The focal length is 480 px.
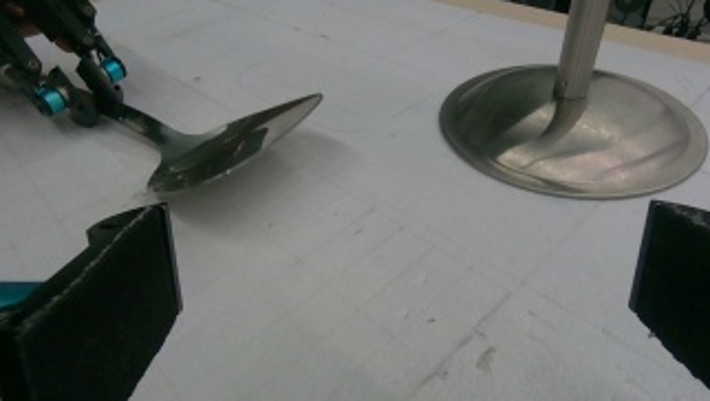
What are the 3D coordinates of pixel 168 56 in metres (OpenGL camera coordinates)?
(-0.164, 0.127, -0.420)

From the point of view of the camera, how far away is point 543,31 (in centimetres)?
39.5

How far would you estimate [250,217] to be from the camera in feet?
0.797

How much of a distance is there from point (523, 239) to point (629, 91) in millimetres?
141

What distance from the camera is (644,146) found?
0.251 metres

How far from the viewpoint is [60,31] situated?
319mm

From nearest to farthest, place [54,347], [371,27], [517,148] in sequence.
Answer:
[54,347] < [517,148] < [371,27]

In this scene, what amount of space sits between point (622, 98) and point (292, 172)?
0.198 m

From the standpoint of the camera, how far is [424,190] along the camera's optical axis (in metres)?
0.248

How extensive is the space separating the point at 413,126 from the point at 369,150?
0.036 metres

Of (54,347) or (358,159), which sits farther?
(358,159)

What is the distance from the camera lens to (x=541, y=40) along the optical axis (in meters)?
0.382

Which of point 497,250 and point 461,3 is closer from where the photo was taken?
point 497,250

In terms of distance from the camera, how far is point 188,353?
0.601 feet

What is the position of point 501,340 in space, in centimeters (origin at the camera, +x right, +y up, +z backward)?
(5.4, -5.2, -17.6)

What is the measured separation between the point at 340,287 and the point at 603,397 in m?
0.103

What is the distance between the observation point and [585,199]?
0.761 ft

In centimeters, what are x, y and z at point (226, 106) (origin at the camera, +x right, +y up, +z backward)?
(-9.1, 6.6, -33.9)

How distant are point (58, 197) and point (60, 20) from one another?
5.02 inches

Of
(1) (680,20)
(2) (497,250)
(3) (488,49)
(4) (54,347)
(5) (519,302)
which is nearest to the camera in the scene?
(4) (54,347)

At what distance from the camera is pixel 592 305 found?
185 mm

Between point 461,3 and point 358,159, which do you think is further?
point 461,3

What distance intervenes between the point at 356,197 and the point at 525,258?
8.8cm
